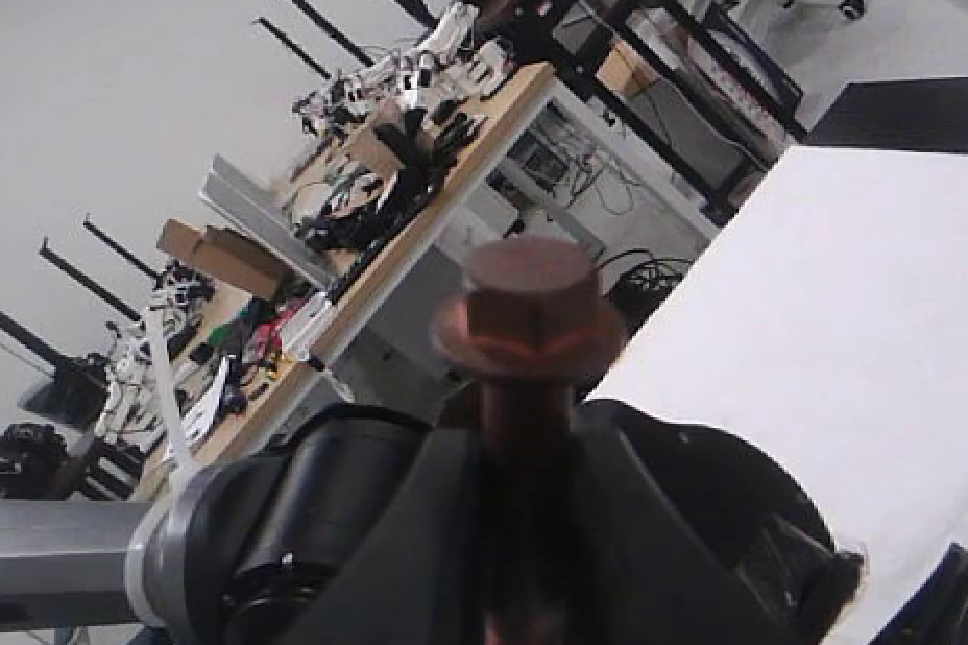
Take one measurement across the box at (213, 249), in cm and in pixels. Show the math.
True size ≈ 28.8 cm
Endpoints: (163, 227), (283, 281)
Apparent size = sqrt((283 - 163)^2 + (281 - 227)^2) = 132 px
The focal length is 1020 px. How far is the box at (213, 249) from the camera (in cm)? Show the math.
Depth = focal length * true size / apparent size = 1020 * 28.8 / 132 = 222.5 cm
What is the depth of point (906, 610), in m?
0.31
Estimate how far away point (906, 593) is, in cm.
47.4
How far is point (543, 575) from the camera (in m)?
0.11
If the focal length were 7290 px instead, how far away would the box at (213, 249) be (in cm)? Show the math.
Depth = focal length * true size / apparent size = 7290 * 28.8 / 132 = 1590.5 cm
